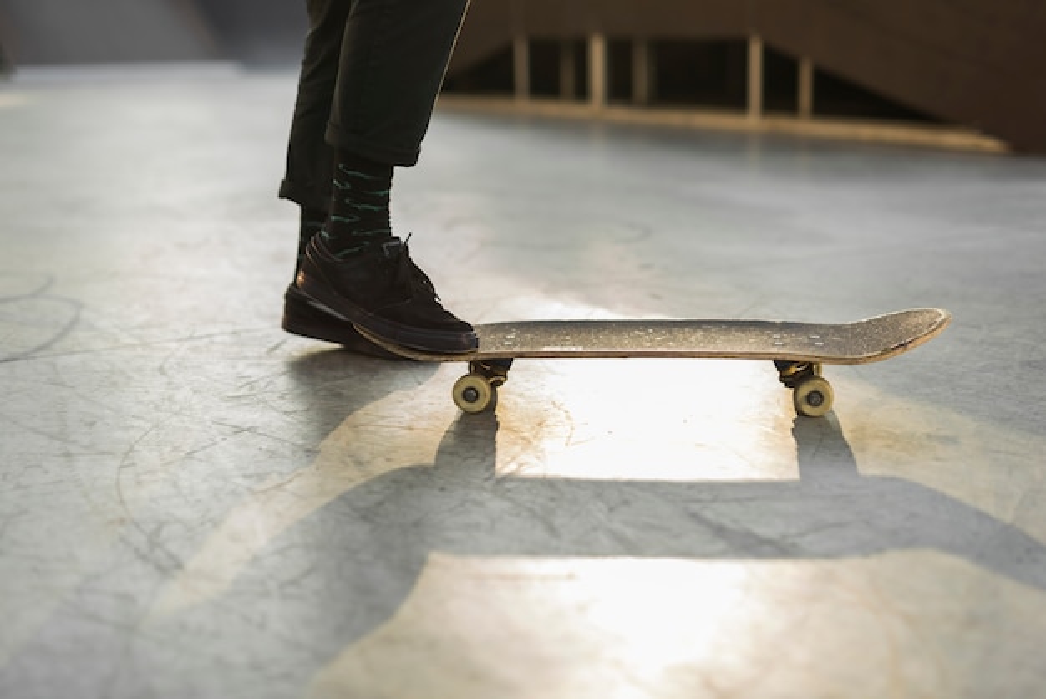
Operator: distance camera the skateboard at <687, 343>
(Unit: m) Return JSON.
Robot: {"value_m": 2.414}
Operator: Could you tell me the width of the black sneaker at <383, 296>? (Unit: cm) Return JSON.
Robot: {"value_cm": 12.5}
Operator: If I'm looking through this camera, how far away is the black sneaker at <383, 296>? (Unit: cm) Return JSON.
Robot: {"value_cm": 246.0}
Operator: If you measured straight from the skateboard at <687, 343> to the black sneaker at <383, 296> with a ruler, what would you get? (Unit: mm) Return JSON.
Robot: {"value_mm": 414}
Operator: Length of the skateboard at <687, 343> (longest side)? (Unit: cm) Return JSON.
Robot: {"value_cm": 79.0}
